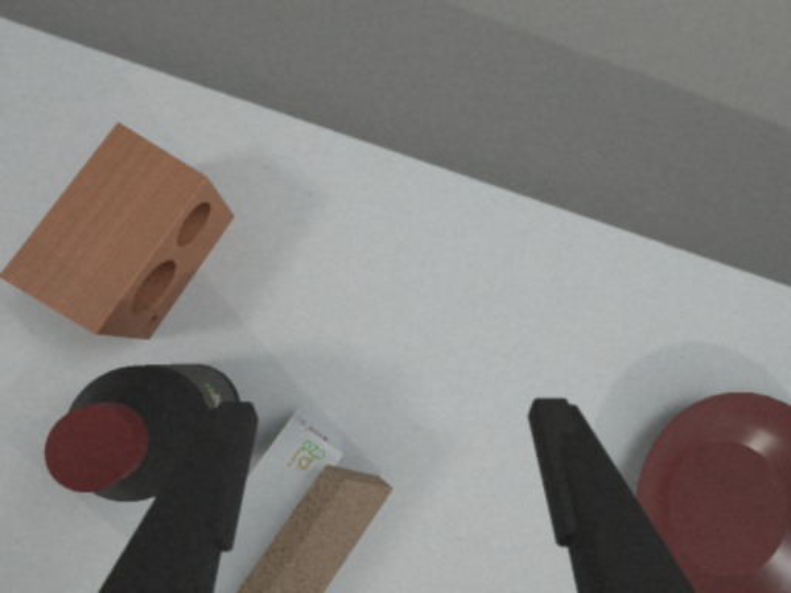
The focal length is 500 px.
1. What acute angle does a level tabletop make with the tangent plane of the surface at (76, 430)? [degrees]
approx. 0°
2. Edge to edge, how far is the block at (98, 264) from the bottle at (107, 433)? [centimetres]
approx. 2.2 centimeters
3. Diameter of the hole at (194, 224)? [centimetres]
approx. 2.8 centimeters
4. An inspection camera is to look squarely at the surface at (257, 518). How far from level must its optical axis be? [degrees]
approx. 90°
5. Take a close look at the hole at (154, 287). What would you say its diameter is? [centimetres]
approx. 3.5 centimeters
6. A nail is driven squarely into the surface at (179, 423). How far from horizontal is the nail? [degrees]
approx. 32°
